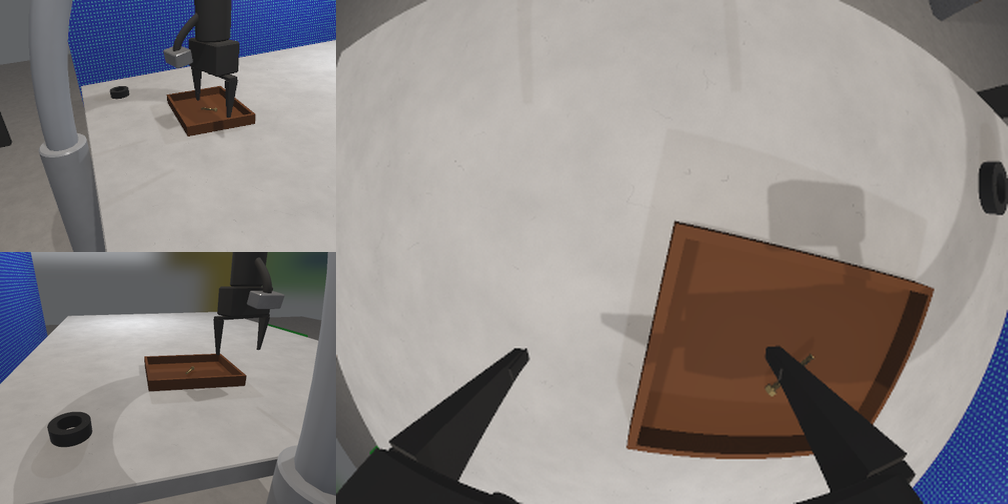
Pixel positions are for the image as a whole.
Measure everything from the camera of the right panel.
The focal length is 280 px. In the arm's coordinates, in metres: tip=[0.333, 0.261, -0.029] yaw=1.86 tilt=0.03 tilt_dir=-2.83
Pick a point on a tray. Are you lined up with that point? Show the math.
Tray: at (748, 317)
Going straight down, the gripper lands at: (650, 310)
Offset right in the image ≈ 0.057 m
Offset up in the image ≈ -0.005 m
Image right, in the arm's axes = (cos(yaw), sin(yaw)) = (cos(1.86), sin(1.86)) = (-0.285, 0.958)
Image up, in the arm's axes = (-sin(yaw), cos(yaw)) = (-0.958, -0.285)
Move = offset right * image right + offset up * image up = 0.057 * (-0.285, 0.958) + (-0.005) * (-0.958, -0.285) = (-0.011, 0.056) m
Target = tip + move = (0.333, 0.261) + (-0.011, 0.056) = (0.322, 0.317) m
Distance to move = sqrt((-0.011)^2 + 0.056^2) = 0.057 m
Lined up (within 0.02 m)? 0.057 >= 0.02, so no
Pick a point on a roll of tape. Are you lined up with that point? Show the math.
Roll of tape: at (982, 191)
Going straight down, the gripper lands at: (650, 310)
Offset right in the image ≈ 0.310 m
Offset up in the image ≈ 0.085 m
Image right, in the arm's axes = (cos(yaw), sin(yaw)) = (cos(1.86), sin(1.86)) = (-0.285, 0.958)
Image up, in the arm's axes = (-sin(yaw), cos(yaw)) = (-0.958, -0.285)
Move = offset right * image right + offset up * image up = 0.310 * (-0.285, 0.958) + 0.085 * (-0.958, -0.285) = (-0.170, 0.273) m
Target = tip + move = (0.333, 0.261) + (-0.170, 0.273) = (0.163, 0.534) m
Distance to move = sqrt((-0.170)^2 + 0.273^2) = 0.322 m
Lined up (within 0.02 m)? 0.322 >= 0.02, so no
